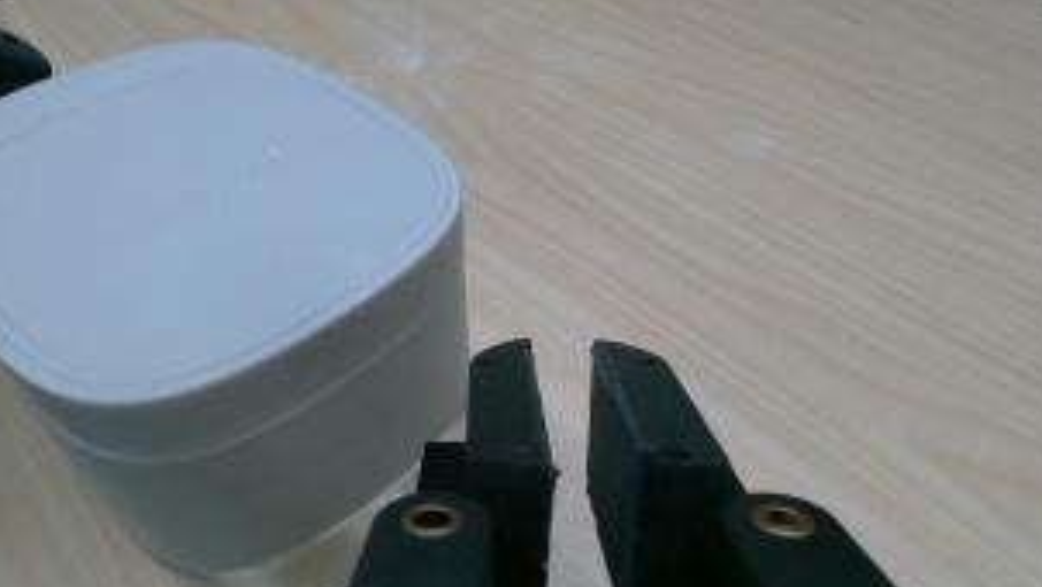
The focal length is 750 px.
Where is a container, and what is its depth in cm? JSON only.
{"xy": [184, 208], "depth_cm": 11.6}
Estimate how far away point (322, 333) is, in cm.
10.3
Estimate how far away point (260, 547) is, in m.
0.127
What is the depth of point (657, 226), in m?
0.290
